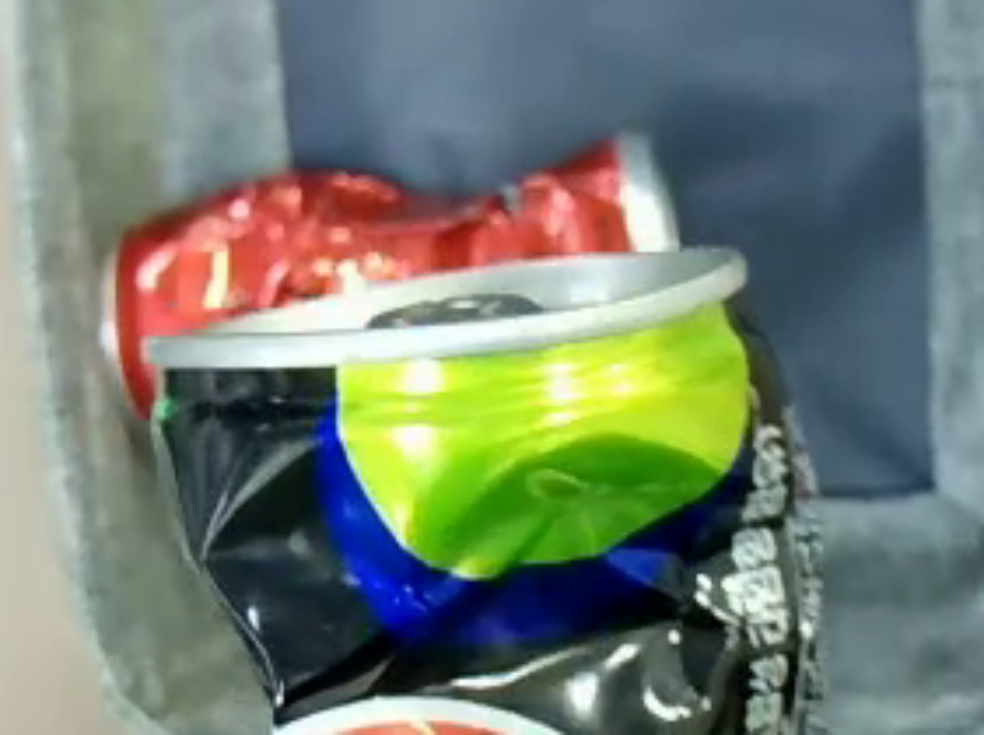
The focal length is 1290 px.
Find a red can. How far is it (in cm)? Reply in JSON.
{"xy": [285, 236], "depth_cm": 27.9}
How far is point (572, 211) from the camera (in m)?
0.26
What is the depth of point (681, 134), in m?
0.30
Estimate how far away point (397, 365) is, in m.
0.09
